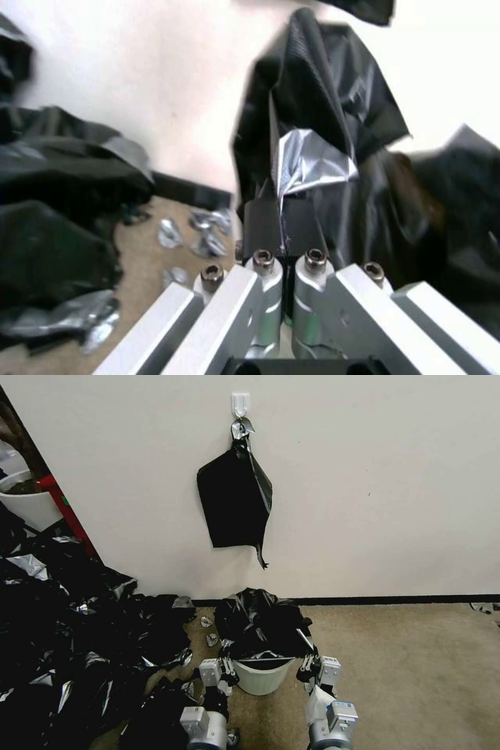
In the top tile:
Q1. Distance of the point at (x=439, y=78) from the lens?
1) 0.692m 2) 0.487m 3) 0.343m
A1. 2)

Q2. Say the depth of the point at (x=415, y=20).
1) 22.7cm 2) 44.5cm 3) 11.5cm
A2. 2)

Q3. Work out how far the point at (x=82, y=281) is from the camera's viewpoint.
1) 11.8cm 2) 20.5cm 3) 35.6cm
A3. 3)

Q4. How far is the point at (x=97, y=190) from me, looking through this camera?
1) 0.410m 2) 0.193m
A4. 1)

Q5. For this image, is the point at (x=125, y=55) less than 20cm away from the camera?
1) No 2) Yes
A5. 1)

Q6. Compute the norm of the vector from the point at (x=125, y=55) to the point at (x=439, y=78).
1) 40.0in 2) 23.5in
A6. 2)

